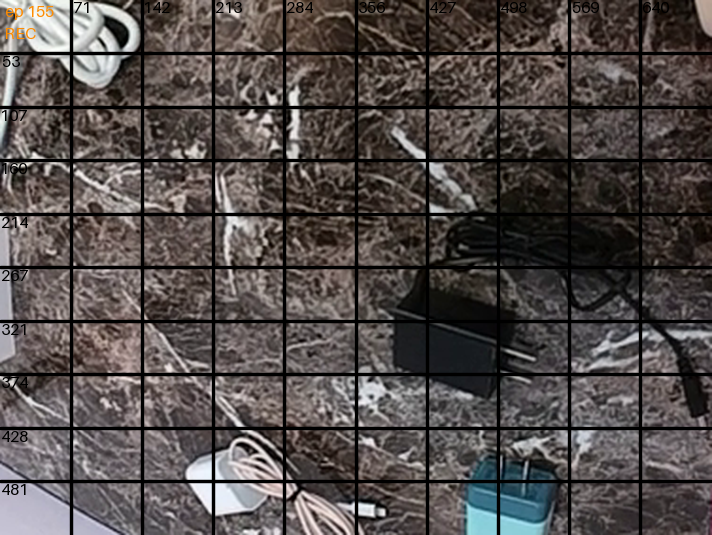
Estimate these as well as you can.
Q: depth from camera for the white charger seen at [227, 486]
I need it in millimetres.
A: Roughly 400 millimeters.
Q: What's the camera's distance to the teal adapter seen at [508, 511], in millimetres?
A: Roughly 292 millimeters.
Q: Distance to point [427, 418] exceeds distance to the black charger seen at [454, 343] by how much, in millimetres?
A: Roughly 58 millimeters.
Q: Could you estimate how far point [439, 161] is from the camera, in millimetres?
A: Roughly 277 millimeters.
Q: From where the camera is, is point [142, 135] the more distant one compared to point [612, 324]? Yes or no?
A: Yes.
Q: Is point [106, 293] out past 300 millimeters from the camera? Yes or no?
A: Yes.
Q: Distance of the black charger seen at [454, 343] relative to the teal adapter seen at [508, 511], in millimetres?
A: Roughly 93 millimeters.
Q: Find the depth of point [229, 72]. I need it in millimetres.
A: Roughly 317 millimeters.
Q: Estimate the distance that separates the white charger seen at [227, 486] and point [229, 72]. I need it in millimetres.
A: Roughly 256 millimeters.
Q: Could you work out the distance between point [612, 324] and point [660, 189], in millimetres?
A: Roughly 63 millimeters.
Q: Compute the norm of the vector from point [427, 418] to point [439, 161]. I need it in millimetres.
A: Roughly 136 millimeters.
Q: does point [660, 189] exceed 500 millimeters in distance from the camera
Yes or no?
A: No.
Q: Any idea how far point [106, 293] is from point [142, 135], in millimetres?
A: Roughly 133 millimeters.
